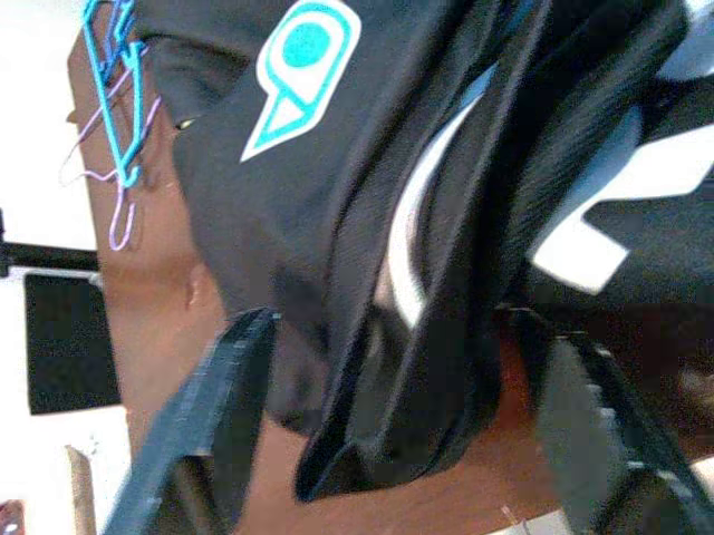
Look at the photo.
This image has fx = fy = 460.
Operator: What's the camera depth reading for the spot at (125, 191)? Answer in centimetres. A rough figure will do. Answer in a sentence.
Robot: The depth at the spot at (125, 191) is 40 centimetres.
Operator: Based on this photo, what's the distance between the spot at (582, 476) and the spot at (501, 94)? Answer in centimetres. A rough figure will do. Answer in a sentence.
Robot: The estimated distance from the spot at (501, 94) to the spot at (582, 476) is 7 centimetres.
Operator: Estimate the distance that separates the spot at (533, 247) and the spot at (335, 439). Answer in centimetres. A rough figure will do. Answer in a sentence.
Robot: As the crow flies, the spot at (533, 247) to the spot at (335, 439) is 6 centimetres.
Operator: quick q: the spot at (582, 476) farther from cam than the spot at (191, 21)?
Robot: no
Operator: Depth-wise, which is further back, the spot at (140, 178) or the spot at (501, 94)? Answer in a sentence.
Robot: Of the two, the spot at (140, 178) and the spot at (501, 94), the farther is the spot at (140, 178).
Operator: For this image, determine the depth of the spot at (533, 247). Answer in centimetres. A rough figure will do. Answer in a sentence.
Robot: The camera is separated from the spot at (533, 247) by 8 centimetres.
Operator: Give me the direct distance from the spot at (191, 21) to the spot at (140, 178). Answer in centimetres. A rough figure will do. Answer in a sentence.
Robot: The estimated distance from the spot at (140, 178) to the spot at (191, 21) is 18 centimetres.
